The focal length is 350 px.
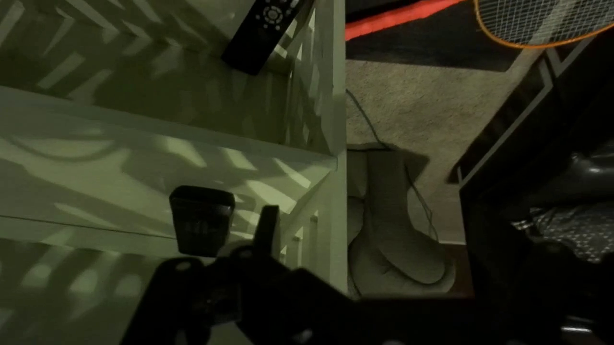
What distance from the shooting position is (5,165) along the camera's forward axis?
27.6 cm

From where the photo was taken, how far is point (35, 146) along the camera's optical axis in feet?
0.818

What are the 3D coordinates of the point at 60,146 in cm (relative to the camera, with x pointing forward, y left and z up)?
(24.8, 17.5, 2.0)

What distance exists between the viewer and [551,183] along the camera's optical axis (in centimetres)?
109.8

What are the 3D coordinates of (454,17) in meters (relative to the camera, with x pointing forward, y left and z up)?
(0.582, -0.239, 0.260)

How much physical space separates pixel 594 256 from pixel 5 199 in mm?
1510

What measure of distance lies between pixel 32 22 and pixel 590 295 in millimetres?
668

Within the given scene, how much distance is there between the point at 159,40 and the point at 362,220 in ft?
3.499

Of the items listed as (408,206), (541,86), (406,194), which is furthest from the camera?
(408,206)

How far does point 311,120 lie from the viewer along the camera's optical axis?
0.361m

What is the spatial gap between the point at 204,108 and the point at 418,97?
38.75 inches

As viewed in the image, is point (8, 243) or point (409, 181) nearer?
point (8, 243)

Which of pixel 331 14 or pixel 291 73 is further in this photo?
pixel 291 73

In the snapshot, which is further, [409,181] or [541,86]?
[409,181]

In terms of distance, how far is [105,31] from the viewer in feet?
1.757

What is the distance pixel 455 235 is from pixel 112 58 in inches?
96.45

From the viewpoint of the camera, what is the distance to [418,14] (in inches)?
22.39

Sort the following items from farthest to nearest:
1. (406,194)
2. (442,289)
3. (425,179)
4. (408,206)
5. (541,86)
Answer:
(408,206), (425,179), (406,194), (442,289), (541,86)

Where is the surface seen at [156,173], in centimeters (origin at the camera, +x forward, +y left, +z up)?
(27.7, 12.1, 0.1)

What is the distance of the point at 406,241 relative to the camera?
1332mm

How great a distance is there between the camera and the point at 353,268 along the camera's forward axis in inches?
58.85

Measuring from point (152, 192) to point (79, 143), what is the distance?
7.8cm

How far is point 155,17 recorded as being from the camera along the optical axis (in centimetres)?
51.3
